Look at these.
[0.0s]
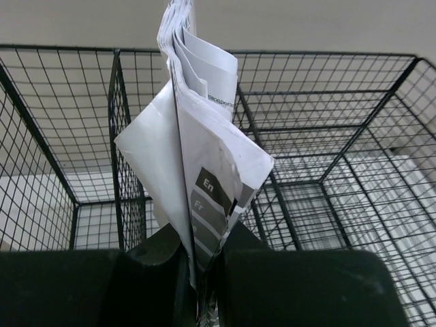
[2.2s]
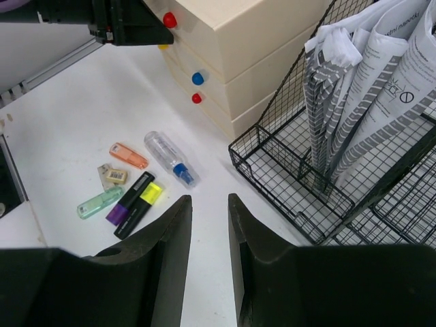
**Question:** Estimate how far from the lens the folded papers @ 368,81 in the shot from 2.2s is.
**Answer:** 24.2 centimeters

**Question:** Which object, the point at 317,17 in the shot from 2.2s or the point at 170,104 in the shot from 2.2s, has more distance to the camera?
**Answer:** the point at 170,104 in the shot from 2.2s

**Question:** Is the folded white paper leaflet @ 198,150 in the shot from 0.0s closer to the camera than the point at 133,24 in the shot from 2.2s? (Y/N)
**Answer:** Y

